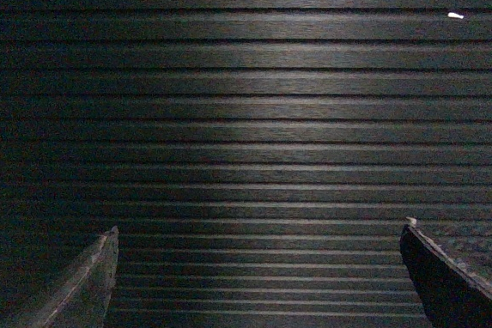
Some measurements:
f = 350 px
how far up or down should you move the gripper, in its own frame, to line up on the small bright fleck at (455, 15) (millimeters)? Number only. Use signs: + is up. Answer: 36
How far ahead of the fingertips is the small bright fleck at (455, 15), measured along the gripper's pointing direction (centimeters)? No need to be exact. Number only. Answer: 21
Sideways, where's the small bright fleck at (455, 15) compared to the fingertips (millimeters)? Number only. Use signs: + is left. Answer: -164
